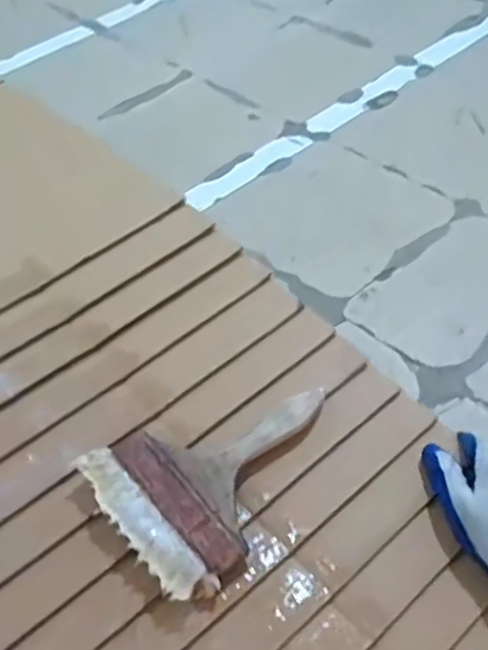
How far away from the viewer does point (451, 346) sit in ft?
4.43

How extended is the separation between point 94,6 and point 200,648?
236.3 centimetres

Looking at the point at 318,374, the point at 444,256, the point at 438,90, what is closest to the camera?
the point at 318,374

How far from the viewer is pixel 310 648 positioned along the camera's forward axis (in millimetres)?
448

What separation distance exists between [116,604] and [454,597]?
249 mm

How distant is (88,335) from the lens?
23.44 inches

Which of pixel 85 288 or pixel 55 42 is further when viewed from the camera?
pixel 55 42

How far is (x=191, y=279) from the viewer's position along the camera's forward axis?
637 millimetres

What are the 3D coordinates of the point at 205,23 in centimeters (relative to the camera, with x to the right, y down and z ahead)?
(-12.7, -97.3, 230.9)

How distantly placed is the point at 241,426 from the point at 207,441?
0.03m

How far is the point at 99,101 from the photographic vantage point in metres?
2.07

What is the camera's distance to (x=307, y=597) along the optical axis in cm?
46.9

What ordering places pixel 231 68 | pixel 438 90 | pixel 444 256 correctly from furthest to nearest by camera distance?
pixel 231 68 > pixel 438 90 > pixel 444 256

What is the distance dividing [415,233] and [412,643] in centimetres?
125.5

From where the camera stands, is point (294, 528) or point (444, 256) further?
point (444, 256)

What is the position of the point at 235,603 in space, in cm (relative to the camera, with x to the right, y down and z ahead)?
(-0.6, 20.1, 46.1)

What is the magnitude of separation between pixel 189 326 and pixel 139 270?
0.08 meters

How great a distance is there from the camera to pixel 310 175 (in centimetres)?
181.8

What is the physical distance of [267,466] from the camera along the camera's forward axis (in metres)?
0.52

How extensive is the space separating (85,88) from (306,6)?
0.79 meters

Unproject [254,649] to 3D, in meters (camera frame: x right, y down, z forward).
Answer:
(0.007, 0.226, 0.441)

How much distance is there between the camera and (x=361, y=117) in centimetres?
190.9
